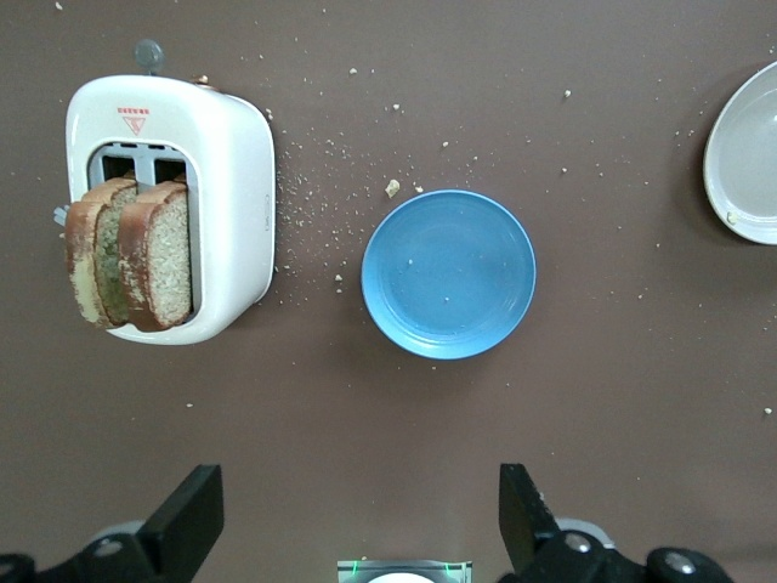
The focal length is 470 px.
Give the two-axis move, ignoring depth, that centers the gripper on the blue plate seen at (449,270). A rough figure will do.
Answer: right 76 mm, up 59 mm
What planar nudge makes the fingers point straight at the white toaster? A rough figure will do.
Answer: left 170 mm, up 175 mm
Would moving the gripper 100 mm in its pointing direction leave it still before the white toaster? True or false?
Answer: true
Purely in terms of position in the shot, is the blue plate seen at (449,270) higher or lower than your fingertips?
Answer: higher
